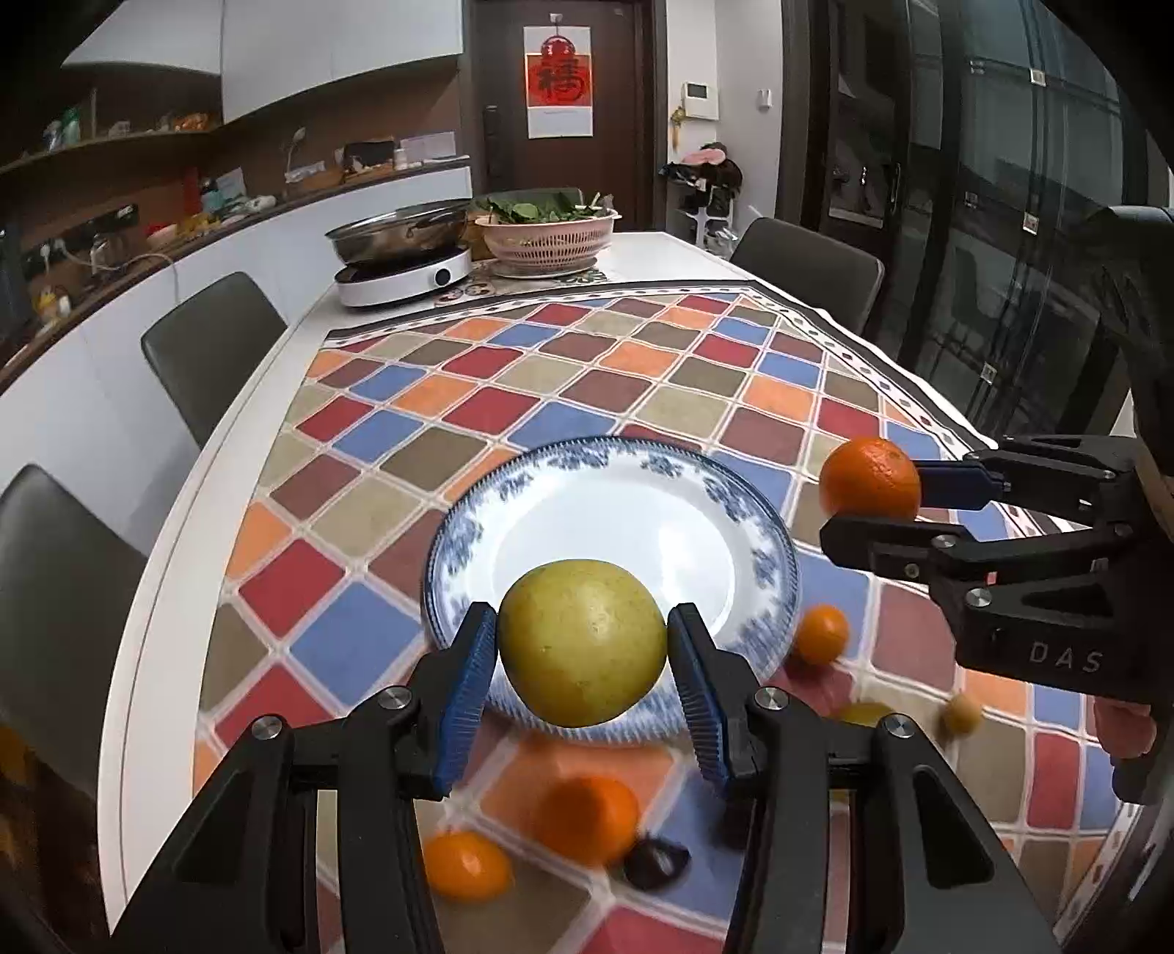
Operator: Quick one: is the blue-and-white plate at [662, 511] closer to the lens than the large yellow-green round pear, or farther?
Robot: Farther
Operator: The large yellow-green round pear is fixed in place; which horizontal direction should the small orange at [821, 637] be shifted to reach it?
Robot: Left
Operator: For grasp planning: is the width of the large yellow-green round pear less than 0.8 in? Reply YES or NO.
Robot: NO
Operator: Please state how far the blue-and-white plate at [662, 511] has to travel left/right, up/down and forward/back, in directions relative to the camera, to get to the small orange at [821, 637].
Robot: Right by 2.7 in, down by 2.5 in, back by 3.8 in
